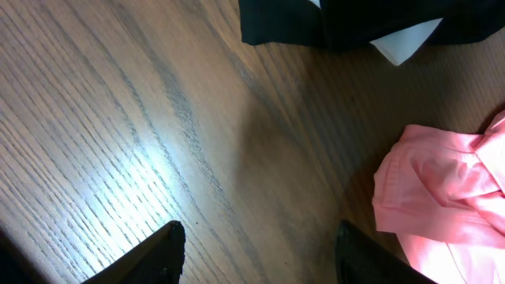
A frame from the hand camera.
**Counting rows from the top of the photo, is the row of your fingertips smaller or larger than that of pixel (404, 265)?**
smaller

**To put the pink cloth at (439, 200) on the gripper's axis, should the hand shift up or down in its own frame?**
down

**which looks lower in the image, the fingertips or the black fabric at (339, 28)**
the fingertips

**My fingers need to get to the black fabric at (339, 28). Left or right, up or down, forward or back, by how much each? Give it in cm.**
3.9 to the right, 6.8 up, 5.5 forward

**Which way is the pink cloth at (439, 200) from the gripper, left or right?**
right

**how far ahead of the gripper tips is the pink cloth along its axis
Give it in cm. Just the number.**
7.7

